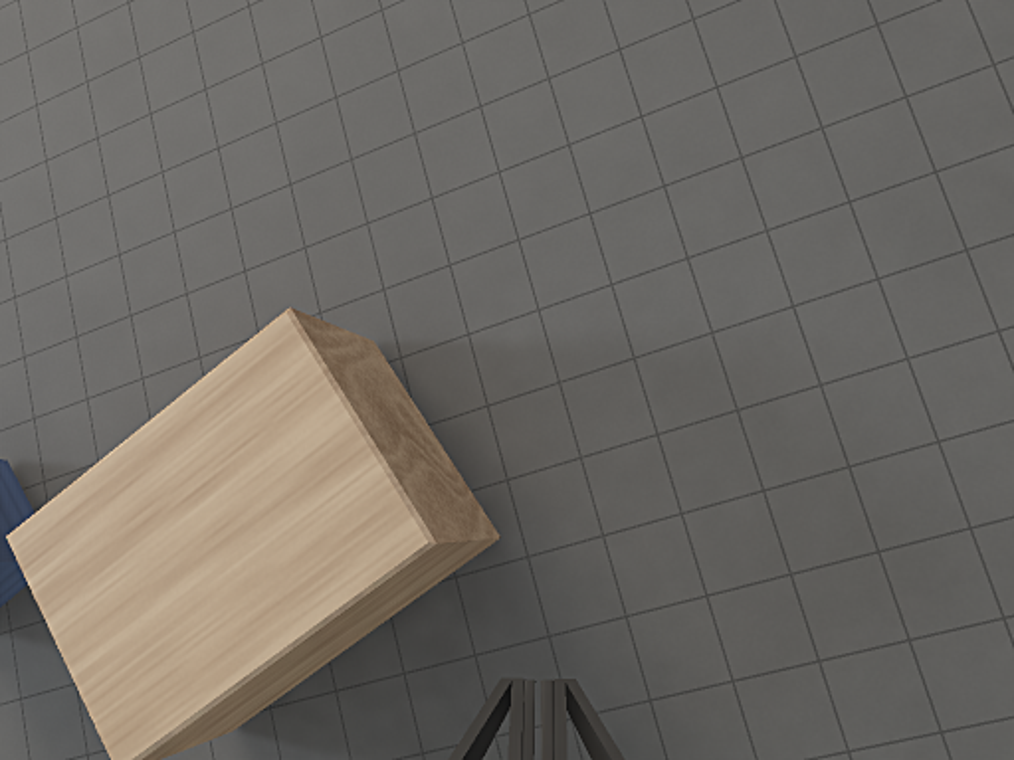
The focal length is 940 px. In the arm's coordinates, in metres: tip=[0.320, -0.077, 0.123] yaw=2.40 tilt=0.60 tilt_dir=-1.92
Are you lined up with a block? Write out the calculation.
Block: pixel (246, 537)
Where the gripper would land, going straight down: (606, 642)
Offset right in the picture ~ -0.054 m
Offset up in the picture ~ 0.019 m
Picture right, in the arm's axes = (cos(yaw), sin(yaw)) = (cos(2.40), sin(2.40)) = (-0.737, 0.675)
Picture up, in the arm's axes = (-sin(yaw), cos(yaw)) = (-0.675, -0.737)
Move = offset right * picture right + offset up * picture up = -0.054 * (-0.737, 0.675) + 0.019 * (-0.675, -0.737) = (0.027, -0.050) m
New position = tip + move = (0.320, -0.077) + (0.027, -0.050) = (0.347, -0.127) m
Distance to move = sqrt(0.027**2 + (-0.050)**2) = 0.057 m
Lined up (within 0.02 m)? 0.057 >= 0.02, so no
